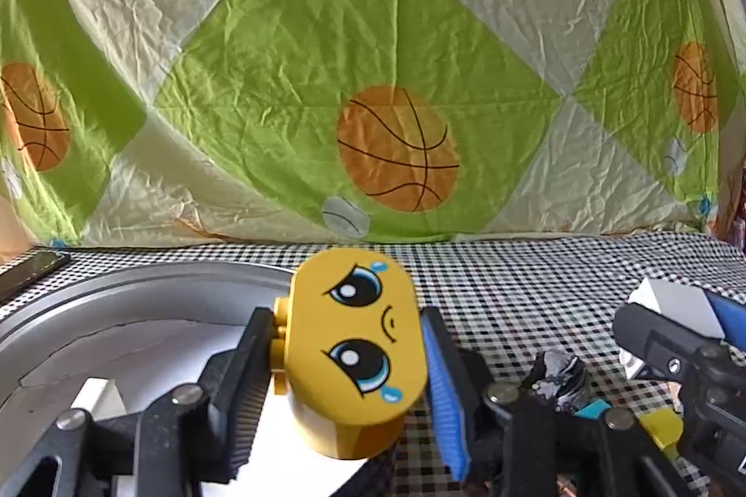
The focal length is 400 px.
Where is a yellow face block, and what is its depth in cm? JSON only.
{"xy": [354, 355], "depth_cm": 10.1}
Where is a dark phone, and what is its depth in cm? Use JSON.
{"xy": [4, 284], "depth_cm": 36.3}
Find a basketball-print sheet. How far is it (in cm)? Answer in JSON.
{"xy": [245, 8], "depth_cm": 41.6}
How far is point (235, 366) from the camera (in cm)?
8.6
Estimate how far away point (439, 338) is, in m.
0.099
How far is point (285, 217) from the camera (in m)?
0.520
